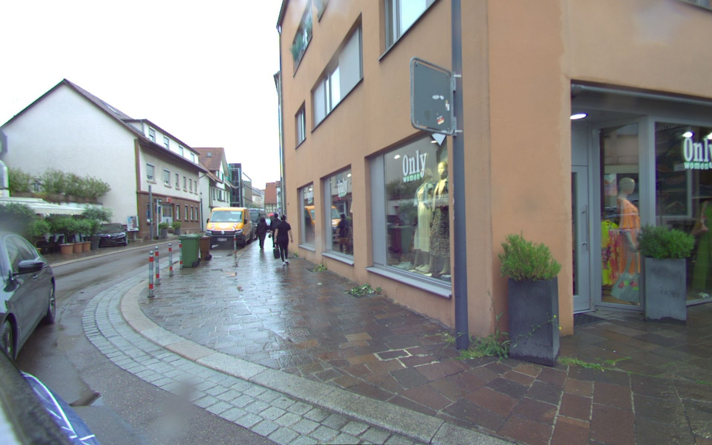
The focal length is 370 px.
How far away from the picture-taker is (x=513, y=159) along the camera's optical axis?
13.1 ft

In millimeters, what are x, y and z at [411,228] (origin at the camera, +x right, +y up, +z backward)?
(1233, -148, -7488)

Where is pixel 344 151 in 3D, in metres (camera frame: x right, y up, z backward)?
(-0.14, 1.62, -8.80)

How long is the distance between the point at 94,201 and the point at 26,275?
2555cm

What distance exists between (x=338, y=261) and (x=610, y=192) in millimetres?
5986

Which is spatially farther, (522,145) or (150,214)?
(150,214)

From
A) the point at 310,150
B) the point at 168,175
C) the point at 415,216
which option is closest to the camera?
the point at 415,216

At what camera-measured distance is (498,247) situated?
12.9 feet

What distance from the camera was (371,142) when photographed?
23.5ft

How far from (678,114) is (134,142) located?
29.6 m

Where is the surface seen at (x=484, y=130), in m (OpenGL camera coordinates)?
(1.46, 0.96, -4.03)

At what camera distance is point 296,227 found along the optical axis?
49.5 feet

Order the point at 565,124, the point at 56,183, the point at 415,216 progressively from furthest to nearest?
1. the point at 56,183
2. the point at 415,216
3. the point at 565,124

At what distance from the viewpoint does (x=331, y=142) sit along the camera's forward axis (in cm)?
975

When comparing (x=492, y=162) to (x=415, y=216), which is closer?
(x=492, y=162)

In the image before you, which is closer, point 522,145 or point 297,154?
point 522,145

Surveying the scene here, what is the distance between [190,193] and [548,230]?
130ft

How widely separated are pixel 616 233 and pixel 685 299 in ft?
5.95

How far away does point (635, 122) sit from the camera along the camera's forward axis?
501 centimetres

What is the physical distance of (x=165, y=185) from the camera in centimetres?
3211

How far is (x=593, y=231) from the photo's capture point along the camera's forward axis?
206 inches

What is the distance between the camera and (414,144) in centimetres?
590

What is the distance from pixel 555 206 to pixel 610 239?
2011 mm
